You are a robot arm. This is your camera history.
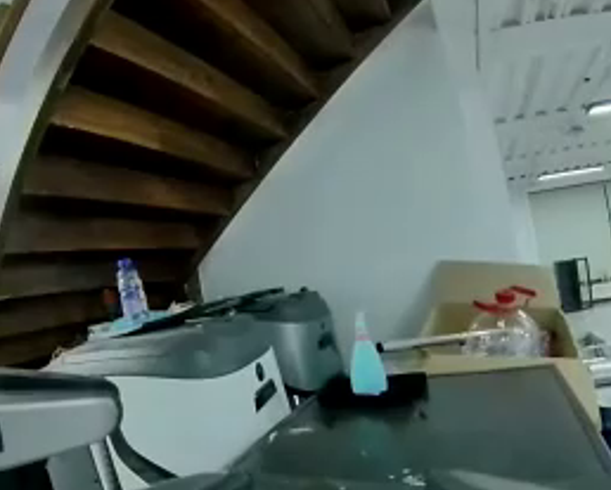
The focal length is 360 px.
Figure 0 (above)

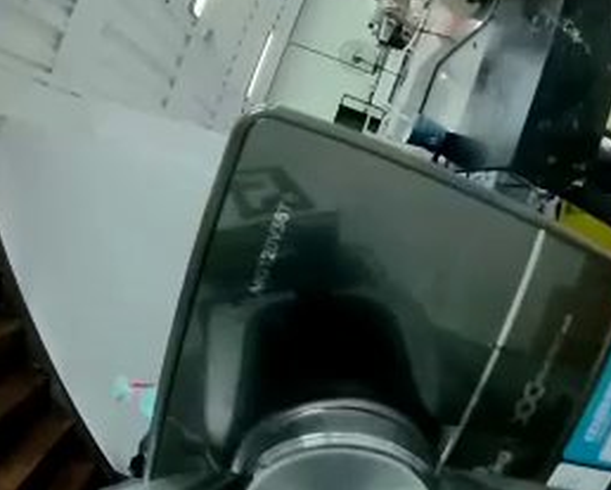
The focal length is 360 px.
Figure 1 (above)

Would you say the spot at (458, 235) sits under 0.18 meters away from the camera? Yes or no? yes
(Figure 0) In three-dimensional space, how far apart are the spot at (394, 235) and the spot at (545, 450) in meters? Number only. 1.46
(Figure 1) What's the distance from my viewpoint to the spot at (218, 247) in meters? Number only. 0.10
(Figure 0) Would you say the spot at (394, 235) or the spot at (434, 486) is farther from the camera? spot at (394, 235)
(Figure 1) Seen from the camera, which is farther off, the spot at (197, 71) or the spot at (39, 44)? spot at (197, 71)
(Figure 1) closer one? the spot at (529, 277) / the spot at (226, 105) spot at (529, 277)
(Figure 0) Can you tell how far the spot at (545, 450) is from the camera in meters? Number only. 0.38
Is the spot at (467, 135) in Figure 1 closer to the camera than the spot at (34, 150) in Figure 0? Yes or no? yes
